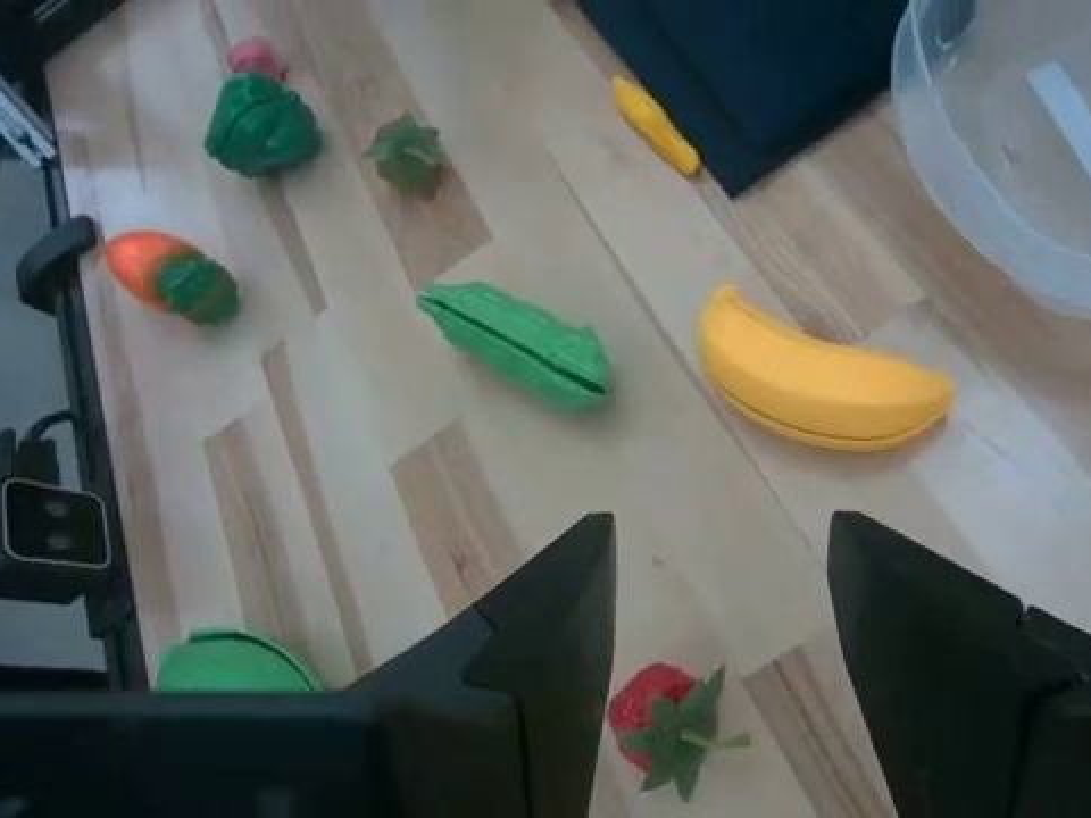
- Suppose the photo fades out column by column, beginning on the left. Is the yellow banana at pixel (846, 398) gone before the middle of the picture?
[A] yes
[B] no
- [B] no
- Which direction, left or right as seen in the image, should the green pea pod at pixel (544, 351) be nudged to get it farther from the yellow banana?
[A] left
[B] right
- [A] left
